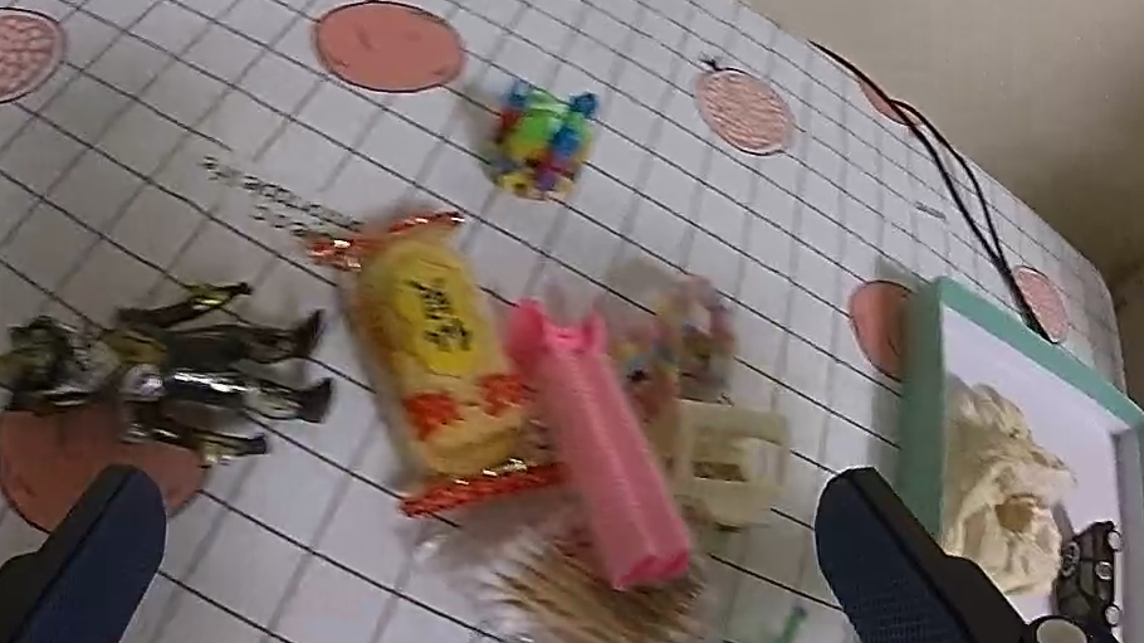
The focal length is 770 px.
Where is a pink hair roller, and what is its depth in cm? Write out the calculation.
Position in the image: (604, 452)
Edge pixels: (560, 455), (637, 424)
Apparent span = sqrt((637 - 560)**2 + (455 - 424)**2) = 83 px
Real span ~ 2.5 cm
Depth = focal length * real span / apparent span = 770 * 2.5 / 83 = 23.2 cm
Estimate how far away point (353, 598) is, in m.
0.215
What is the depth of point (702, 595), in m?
0.213
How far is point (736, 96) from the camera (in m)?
0.414
